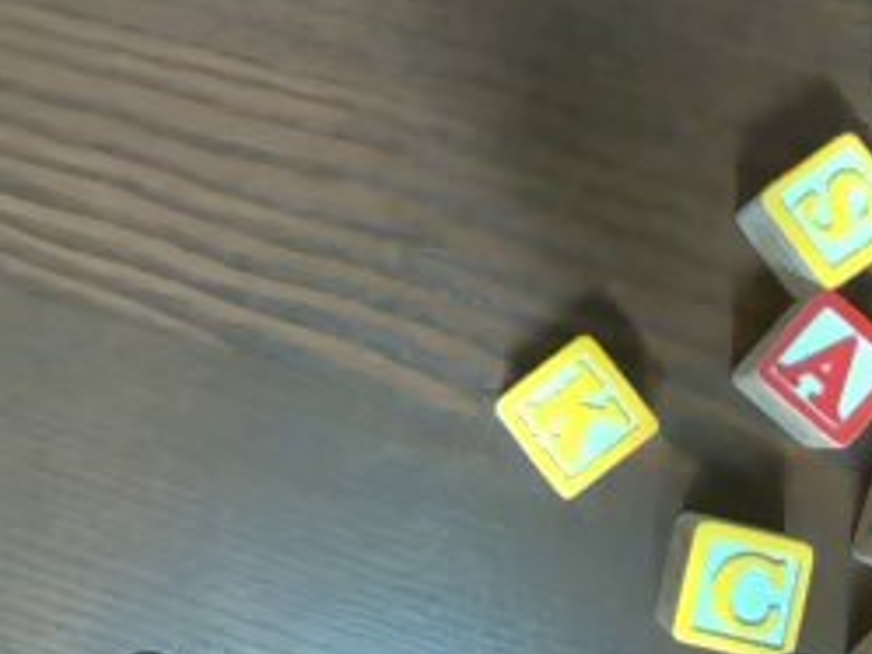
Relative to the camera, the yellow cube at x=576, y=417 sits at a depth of 0.281 m.
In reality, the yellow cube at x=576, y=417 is 0.030 m wide.
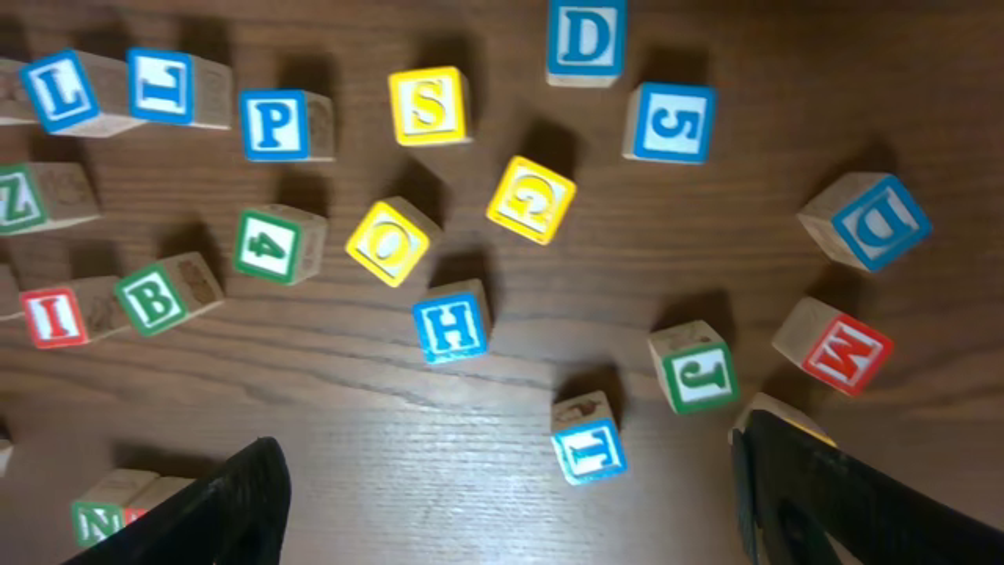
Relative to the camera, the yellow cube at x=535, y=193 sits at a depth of 0.220 m.
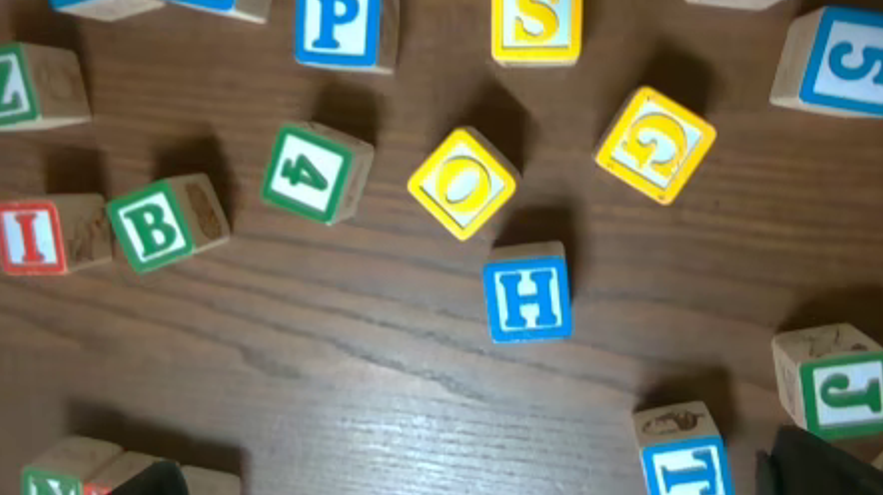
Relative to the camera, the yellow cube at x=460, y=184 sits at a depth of 0.231 m.
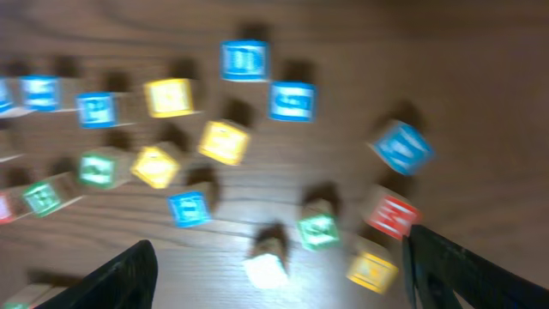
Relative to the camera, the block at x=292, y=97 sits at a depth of 0.221 m.
